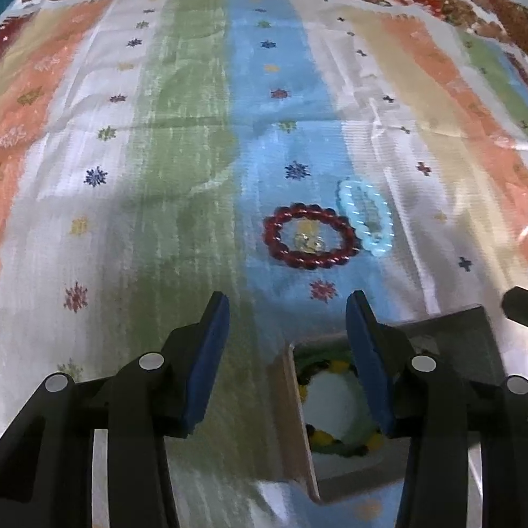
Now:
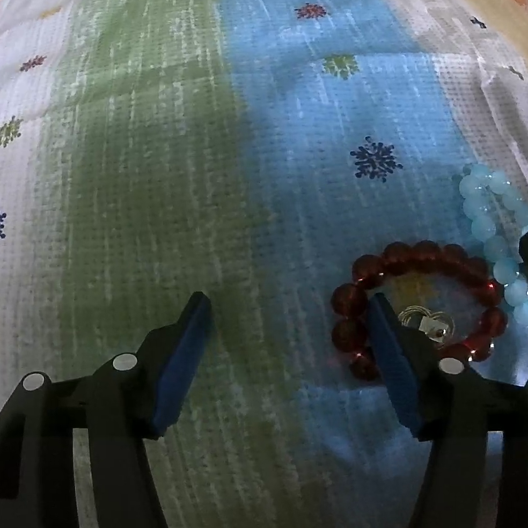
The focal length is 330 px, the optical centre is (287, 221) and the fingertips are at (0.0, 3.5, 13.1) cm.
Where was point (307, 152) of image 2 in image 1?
[264, 164]
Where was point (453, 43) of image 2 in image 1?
[360, 113]
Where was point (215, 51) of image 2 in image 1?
[225, 112]
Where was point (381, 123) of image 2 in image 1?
[302, 154]
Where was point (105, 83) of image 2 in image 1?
[165, 120]
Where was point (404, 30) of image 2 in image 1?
[331, 107]
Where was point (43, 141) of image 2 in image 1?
[131, 143]
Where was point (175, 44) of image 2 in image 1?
[204, 105]
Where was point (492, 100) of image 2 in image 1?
[377, 145]
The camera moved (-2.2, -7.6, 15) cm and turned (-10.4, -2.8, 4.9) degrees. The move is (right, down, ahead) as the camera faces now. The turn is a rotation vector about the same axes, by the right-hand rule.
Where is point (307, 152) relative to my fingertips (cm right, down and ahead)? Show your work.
In image 1: (264, 164)
Lens distortion: small
With the camera's turn undone = (264, 164) rotated by (10.4, 2.8, -4.9) degrees = (272, 102)
Parallax in y = 102 − 152 = -50 px
Pixels from centre = 102 − 221 = -119 px
Depth = (focal length × move down − pixels from centre × move ahead) ÷ parallax = (330 × (-7.6) − (-119) × 15) ÷ (-50) = (-2508 − (-1785)) ÷ (-50) = -723 ÷ (-50) = 14.5 cm
Right of the camera = (x − centre x) × depth ÷ focal length = (307 − 287) × 14.5 ÷ 330 = 0.9 cm
Down from the camera = (y − centre y) × depth ÷ focal length = (152 − 221) × 14.5 ÷ 330 = -3.0 cm
Offset = (right, down, depth) − fingertips = (0.9, -3.0, 14.5) − (0.0, 3.5, 13.1) = (0.9, -6.5, 1.4) cm
Between the fingers? no
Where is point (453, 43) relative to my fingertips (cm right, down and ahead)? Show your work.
In image 1: (360, 113)
Lens distortion: too large to triangulate
Depth ≈ 18.2 cm
Right of the camera ≈ 11.4 cm
Down from the camera ≈ -12.2 cm
Offset = (right, down, depth) − fingertips = (11.4, -12.2, 18.2) − (0.0, 3.5, 13.1) = (11.4, -15.7, 5.1) cm
Between the fingers? no
